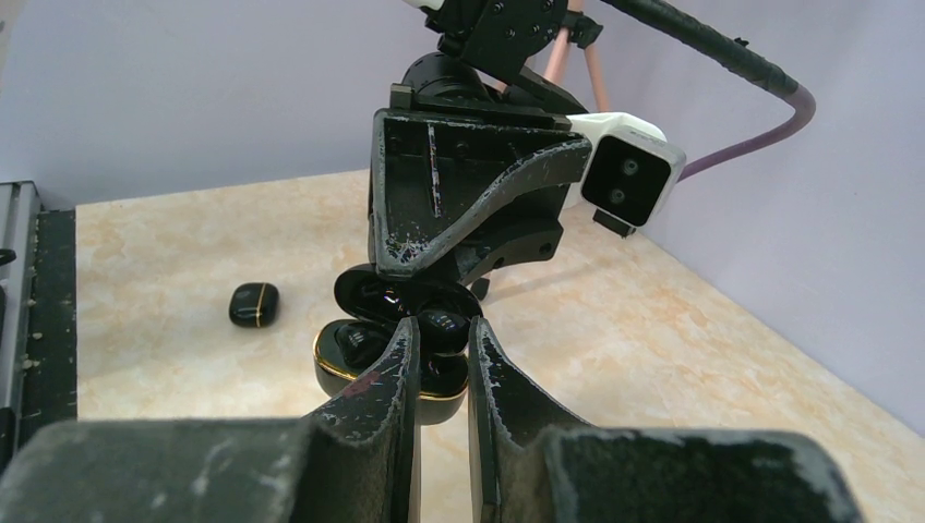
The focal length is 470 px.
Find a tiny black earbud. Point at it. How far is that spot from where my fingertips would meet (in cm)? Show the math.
Where the fingertips would meet: pixel (450, 329), depth ≈ 14.9 cm
Tiny black earbud: pixel (361, 338), depth ≈ 16.2 cm
Forward = object depth − fingertip depth = 16.2 − 14.9 = 1.3 cm
Right of the fingertips ≈ -3.1 cm
Down from the fingertips ≈ 0.5 cm
Straight-line distance = √(forward² + right² + down²) = √(1.3² + (-3.1)² + 0.5²) = 3.4 cm
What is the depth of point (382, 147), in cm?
19.2
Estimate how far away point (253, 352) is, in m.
0.44
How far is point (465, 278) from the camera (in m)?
0.20
